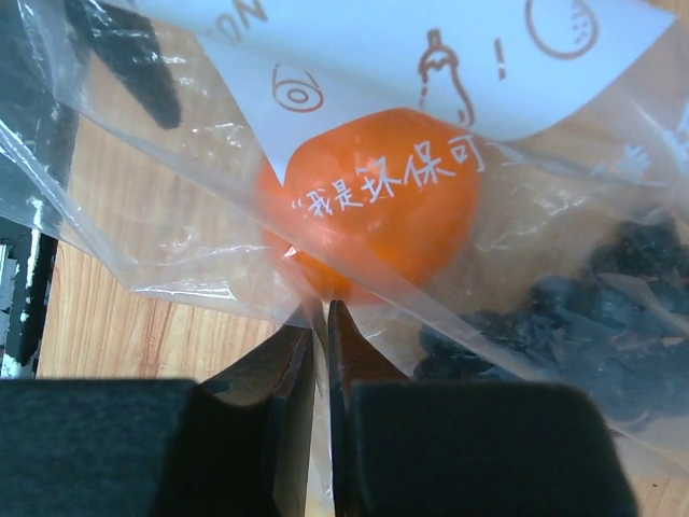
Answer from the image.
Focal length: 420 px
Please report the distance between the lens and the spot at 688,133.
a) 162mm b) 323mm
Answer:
a
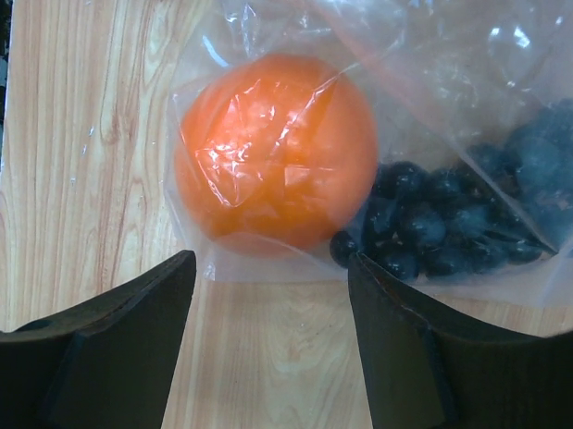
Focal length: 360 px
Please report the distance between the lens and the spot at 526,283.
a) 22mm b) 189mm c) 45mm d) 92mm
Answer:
b
